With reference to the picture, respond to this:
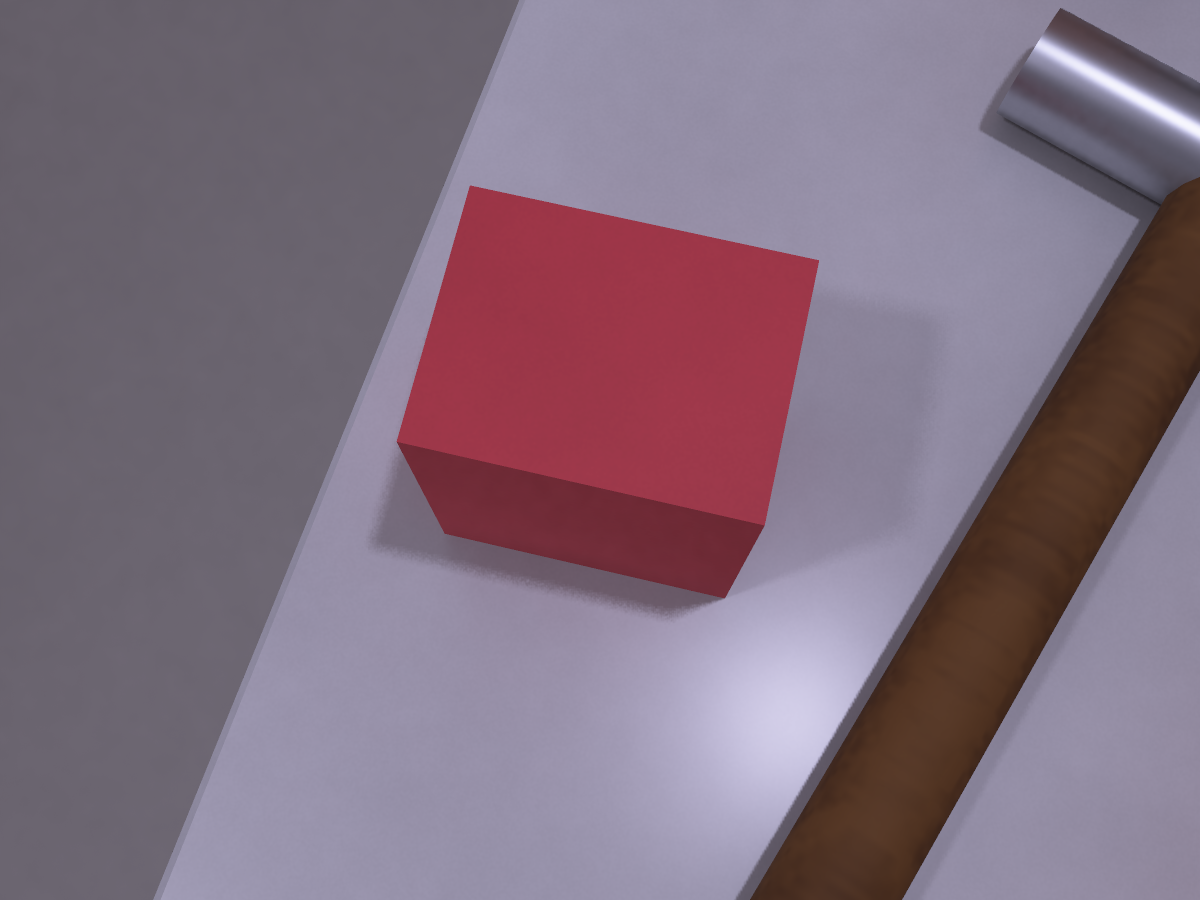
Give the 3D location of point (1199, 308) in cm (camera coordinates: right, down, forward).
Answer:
(12.7, -3.0, 28.5)

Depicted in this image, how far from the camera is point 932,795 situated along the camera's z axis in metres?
0.26

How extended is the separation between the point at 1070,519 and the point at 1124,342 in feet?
0.14

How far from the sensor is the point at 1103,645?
29.1cm

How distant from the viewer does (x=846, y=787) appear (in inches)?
10.28

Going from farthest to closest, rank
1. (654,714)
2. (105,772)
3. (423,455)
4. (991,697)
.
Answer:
(105,772) → (654,714) → (991,697) → (423,455)

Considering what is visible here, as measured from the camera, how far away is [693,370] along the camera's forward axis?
0.755 ft

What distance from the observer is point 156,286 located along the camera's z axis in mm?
1174

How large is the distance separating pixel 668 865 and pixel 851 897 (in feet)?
0.14

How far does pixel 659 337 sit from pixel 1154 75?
0.14 meters

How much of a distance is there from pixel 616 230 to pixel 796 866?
0.410 feet

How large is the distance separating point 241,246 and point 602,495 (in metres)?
1.02

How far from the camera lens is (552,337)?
23.2 centimetres

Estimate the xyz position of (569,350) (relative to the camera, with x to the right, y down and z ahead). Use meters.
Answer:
(-0.005, -0.017, 0.231)

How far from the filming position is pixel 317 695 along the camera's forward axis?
28.8cm

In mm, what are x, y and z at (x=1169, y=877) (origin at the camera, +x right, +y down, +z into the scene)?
(117, 88, 278)

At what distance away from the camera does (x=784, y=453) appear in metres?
0.30

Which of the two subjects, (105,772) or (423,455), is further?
(105,772)

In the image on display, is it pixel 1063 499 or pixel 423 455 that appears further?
pixel 1063 499

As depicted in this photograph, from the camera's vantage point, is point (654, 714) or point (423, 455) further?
point (654, 714)

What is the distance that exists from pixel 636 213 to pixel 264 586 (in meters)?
0.85

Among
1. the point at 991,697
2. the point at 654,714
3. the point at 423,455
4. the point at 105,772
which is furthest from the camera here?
the point at 105,772

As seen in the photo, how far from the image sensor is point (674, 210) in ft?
1.04
